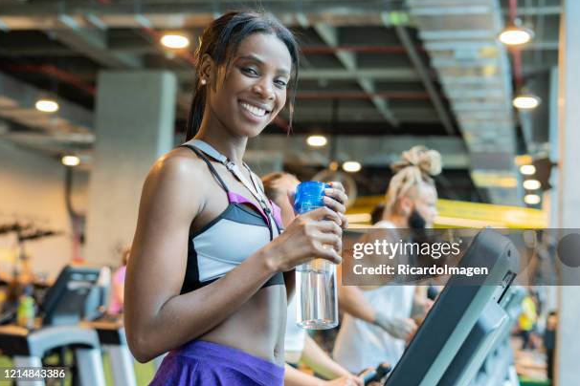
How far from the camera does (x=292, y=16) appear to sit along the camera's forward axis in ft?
25.9

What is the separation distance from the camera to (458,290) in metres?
1.02

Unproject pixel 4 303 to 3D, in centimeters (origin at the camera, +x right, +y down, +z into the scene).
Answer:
(-368, 142, 1079)

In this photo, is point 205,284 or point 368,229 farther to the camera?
point 368,229

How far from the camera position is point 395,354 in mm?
3077

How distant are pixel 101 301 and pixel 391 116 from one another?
9.11 m

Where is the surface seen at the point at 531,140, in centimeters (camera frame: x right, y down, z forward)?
(408, -88, 1414)

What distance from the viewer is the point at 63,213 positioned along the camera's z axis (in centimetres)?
2071

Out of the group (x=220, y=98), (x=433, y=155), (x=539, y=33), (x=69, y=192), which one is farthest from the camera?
(x=69, y=192)

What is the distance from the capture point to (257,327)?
1178 mm

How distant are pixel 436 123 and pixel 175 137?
4.97 m

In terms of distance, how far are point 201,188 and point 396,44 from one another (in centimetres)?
968

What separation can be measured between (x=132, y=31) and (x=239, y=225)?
9956mm

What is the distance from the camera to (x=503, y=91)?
31.0 ft

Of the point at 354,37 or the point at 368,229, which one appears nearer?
the point at 368,229

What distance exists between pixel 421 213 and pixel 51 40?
29.6 feet

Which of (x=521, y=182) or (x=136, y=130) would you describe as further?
(x=521, y=182)

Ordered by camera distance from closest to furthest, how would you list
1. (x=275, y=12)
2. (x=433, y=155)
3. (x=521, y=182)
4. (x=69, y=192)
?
1. (x=433, y=155)
2. (x=275, y=12)
3. (x=521, y=182)
4. (x=69, y=192)

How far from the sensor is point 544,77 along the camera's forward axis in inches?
471

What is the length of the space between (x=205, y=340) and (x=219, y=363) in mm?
37

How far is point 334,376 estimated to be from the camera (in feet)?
7.58

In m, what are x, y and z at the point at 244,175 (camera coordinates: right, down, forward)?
(-0.07, -0.03, 1.31)

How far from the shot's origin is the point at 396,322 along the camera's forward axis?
9.27ft
